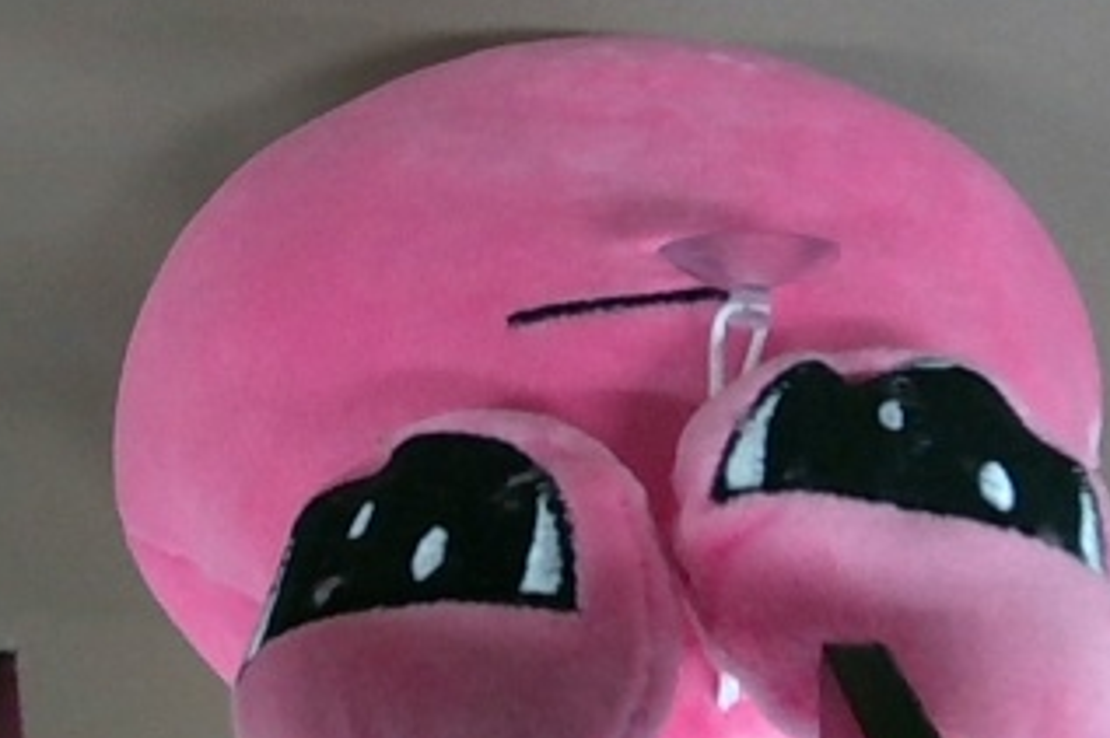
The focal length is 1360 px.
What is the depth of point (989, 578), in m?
0.16
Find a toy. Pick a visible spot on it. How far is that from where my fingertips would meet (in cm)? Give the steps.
Where the fingertips would meet: pixel (423, 673), depth ≈ 16.4 cm
Toy: pixel (600, 375), depth ≈ 20.3 cm
Ahead = object depth − fingertip depth = 20.3 − 16.4 = 3.9 cm
Right of the fingertips ≈ 2.4 cm
Down from the fingertips ≈ -3.0 cm
Straight-line distance = √(ahead² + right² + down²) = √(3.9² + 2.4² + (-3.0)²) = 5.5 cm
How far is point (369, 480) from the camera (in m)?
0.18
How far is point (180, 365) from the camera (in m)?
0.24
